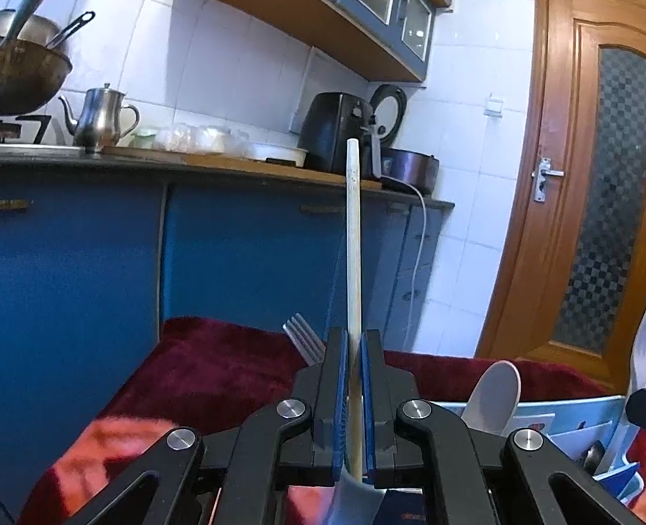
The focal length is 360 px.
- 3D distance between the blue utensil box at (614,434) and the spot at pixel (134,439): 334 millimetres
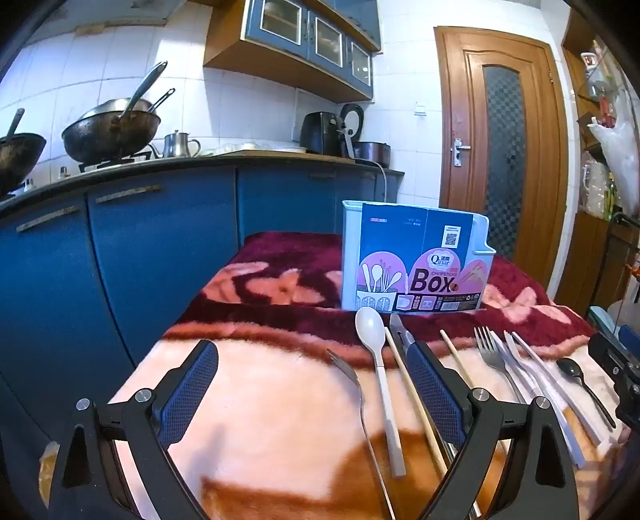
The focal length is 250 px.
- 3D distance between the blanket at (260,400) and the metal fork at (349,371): 71 millimetres
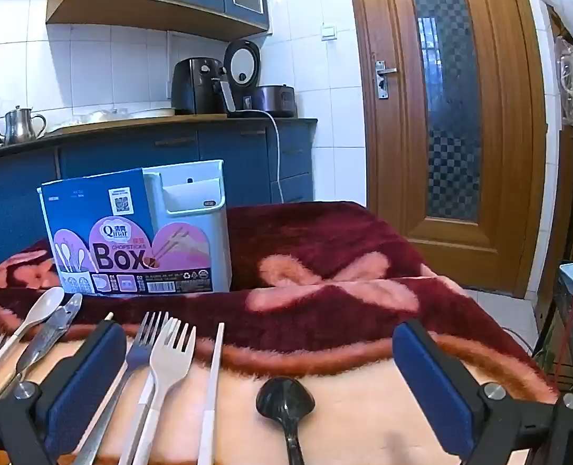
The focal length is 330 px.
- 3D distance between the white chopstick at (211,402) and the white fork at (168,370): 36 millimetres
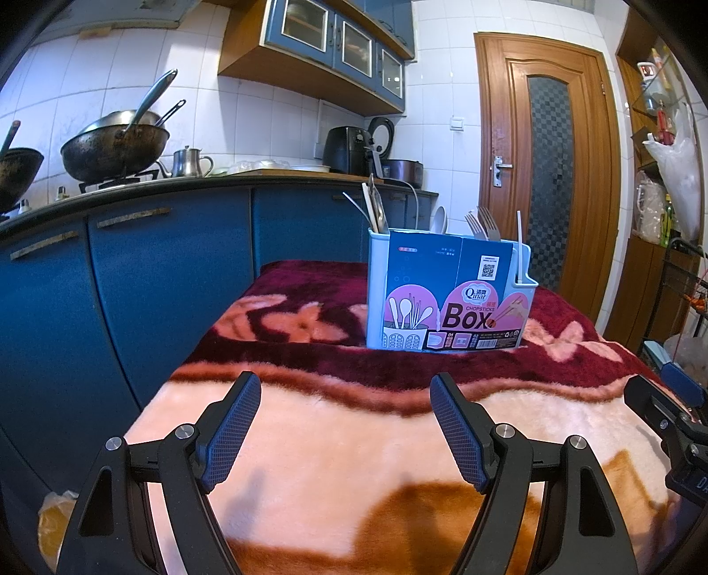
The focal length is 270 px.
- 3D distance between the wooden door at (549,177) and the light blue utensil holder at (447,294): 1442 millimetres
